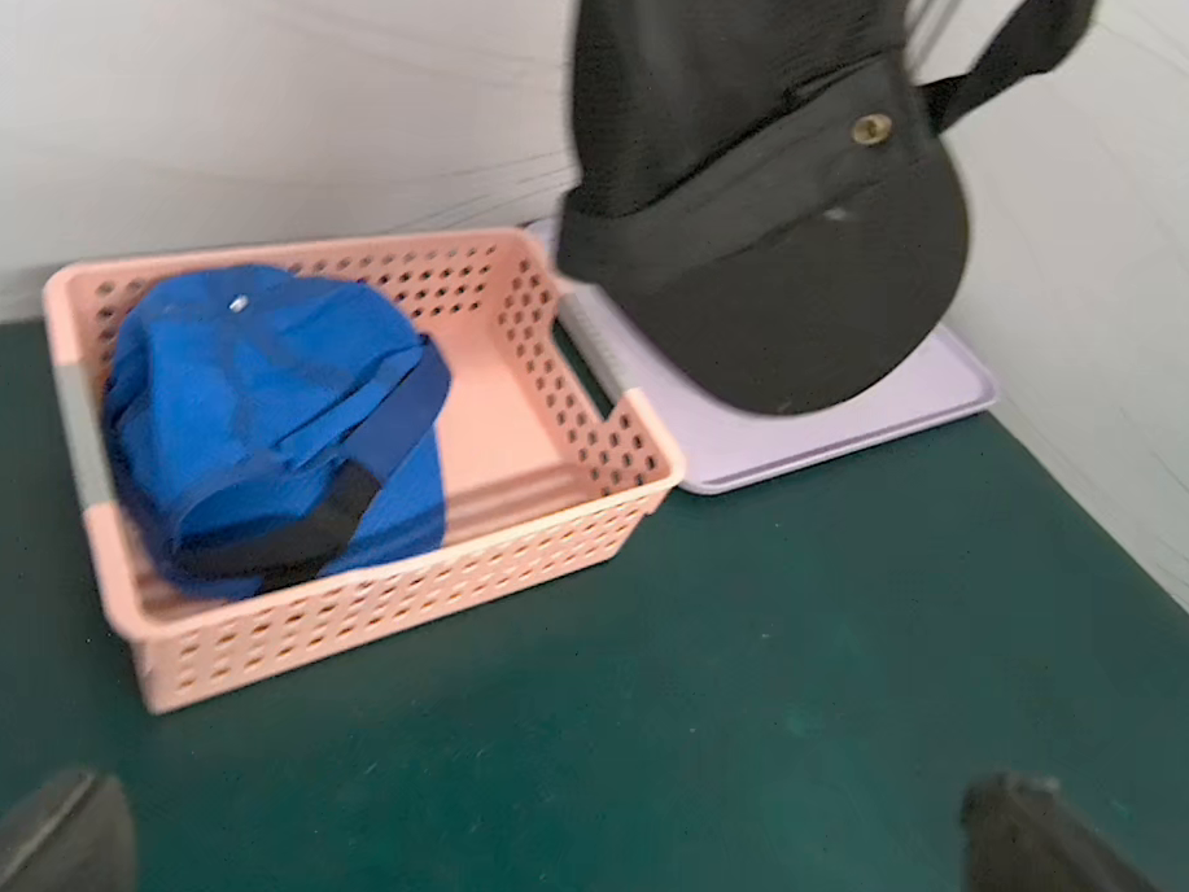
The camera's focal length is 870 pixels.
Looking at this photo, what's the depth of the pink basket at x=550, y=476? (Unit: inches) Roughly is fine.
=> I'd estimate 21 inches.
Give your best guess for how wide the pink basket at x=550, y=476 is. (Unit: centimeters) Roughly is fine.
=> Something like 21 centimeters.
